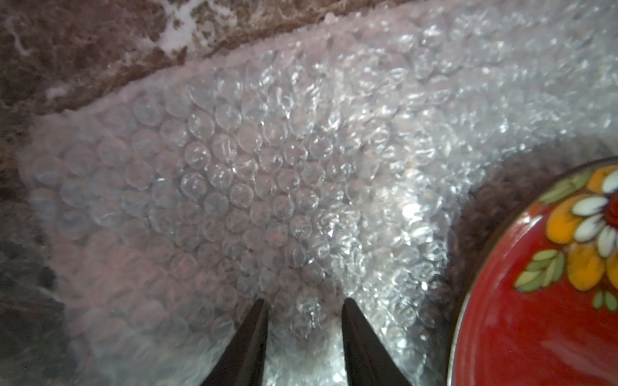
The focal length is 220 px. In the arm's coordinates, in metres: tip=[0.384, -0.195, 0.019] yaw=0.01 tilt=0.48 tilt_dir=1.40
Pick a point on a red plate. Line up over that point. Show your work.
Red plate: pixel (537, 328)
Spot straight below the gripper: (303, 304)
Offset right in the picture: about 0.111 m
Offset up in the picture: about -0.013 m
Picture right, in the arm's axes = (cos(yaw), sin(yaw)) = (cos(0.01), sin(0.01)) = (1.000, 0.010)
Picture up, in the arm's axes = (-sin(yaw), cos(yaw)) = (-0.010, 1.000)
Move = offset right * picture right + offset up * picture up = 0.111 * (1.000, 0.010) + (-0.013) * (-0.010, 1.000) = (0.111, -0.012) m
Goal = tip + move = (0.384, -0.195) + (0.111, -0.012) = (0.495, -0.207) m
Distance to move = sqrt(0.111^2 + (-0.012)^2) = 0.112 m
Lined up to begin with (within 0.02 m)? 0.112 >= 0.02, so no
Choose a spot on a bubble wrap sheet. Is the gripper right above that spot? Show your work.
Bubble wrap sheet: pixel (277, 172)
Spot straight below the gripper: (303, 304)
Offset right in the picture: about -0.011 m
Offset up in the picture: about 0.057 m
Picture right, in the arm's axes = (cos(yaw), sin(yaw)) = (cos(0.01), sin(0.01)) = (1.000, 0.010)
Picture up, in the arm's axes = (-sin(yaw), cos(yaw)) = (-0.010, 1.000)
Move = offset right * picture right + offset up * picture up = -0.011 * (1.000, 0.010) + 0.057 * (-0.010, 1.000) = (-0.012, 0.057) m
Goal = tip + move = (0.384, -0.195) + (-0.012, 0.057) = (0.372, -0.138) m
Distance to move = sqrt((-0.012)^2 + 0.057^2) = 0.058 m
Lined up (within 0.02 m)? 0.058 >= 0.02, so no
